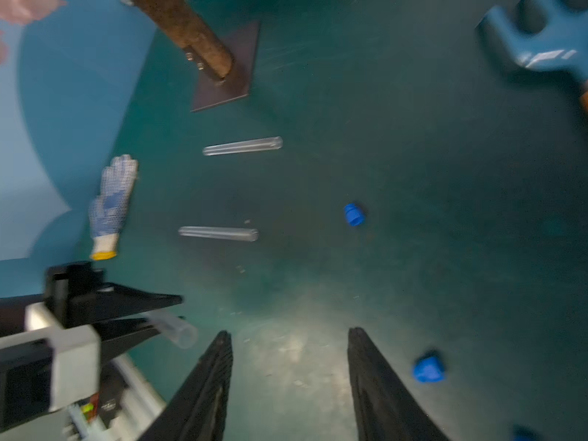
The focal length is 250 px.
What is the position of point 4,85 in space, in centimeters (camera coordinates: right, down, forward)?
(-58.2, -25.0, 45.6)

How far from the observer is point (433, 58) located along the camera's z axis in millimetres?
265

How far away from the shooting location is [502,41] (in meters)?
0.236

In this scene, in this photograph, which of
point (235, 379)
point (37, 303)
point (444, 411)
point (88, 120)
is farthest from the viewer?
point (88, 120)

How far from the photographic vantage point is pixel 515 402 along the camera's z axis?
19.2 centimetres

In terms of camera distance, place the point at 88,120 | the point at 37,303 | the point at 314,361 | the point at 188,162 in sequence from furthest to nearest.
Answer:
the point at 88,120, the point at 188,162, the point at 314,361, the point at 37,303

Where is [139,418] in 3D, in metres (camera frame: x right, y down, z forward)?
(-0.232, 0.277, 0.378)

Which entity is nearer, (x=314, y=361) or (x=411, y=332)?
(x=411, y=332)

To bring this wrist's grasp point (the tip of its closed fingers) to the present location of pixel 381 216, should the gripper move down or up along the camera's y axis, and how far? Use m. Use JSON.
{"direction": "up", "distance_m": 0.050}

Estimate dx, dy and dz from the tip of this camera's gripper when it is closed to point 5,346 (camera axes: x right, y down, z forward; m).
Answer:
(-0.149, 0.017, 0.030)

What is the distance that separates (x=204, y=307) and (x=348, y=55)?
0.381 metres

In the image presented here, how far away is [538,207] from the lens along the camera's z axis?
20.4 centimetres

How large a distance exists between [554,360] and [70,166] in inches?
33.21

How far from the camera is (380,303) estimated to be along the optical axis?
0.810ft

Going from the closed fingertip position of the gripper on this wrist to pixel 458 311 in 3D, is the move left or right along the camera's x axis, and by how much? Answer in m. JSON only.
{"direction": "right", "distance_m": 0.141}

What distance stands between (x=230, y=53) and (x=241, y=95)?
0.083 m

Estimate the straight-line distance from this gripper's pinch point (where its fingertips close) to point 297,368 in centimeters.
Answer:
20.4

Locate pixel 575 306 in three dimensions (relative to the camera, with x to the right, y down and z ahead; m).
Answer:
(0.198, 0.056, 0.186)

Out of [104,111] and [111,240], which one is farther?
[104,111]

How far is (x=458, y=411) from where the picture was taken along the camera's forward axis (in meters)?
0.206

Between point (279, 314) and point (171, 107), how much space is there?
47.9cm

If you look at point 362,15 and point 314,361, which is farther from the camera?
point 362,15

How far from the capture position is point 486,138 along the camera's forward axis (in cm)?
22.9

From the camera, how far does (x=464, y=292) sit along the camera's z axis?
21.7 centimetres

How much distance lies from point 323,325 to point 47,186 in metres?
0.688

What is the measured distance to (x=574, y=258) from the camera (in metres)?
0.190

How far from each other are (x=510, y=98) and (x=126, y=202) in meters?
0.647
